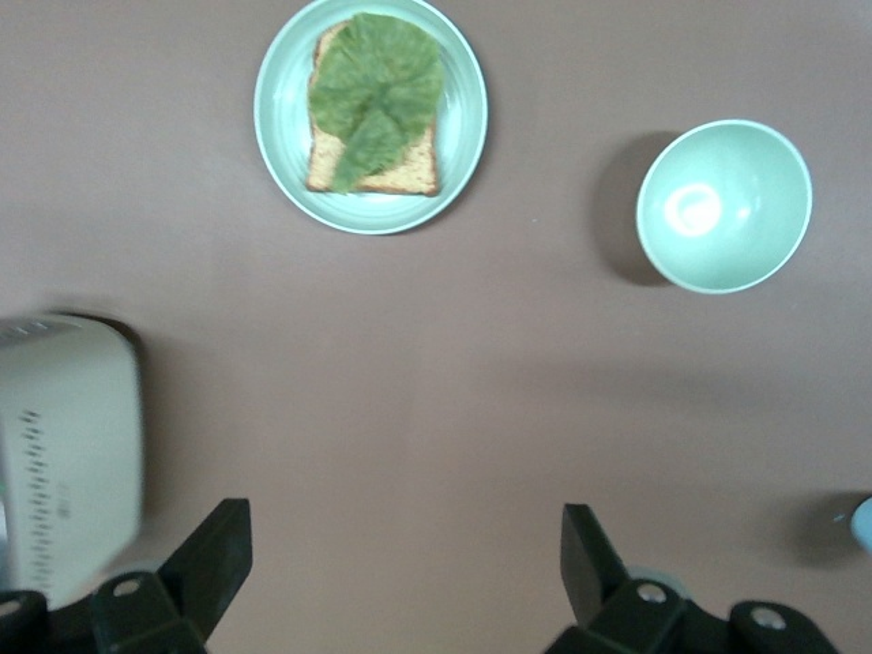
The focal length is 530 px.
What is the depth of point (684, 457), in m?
0.51
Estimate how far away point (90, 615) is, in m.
0.10
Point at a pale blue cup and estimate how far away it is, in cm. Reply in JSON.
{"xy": [725, 196], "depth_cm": 45.5}
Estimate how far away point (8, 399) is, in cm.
37.1
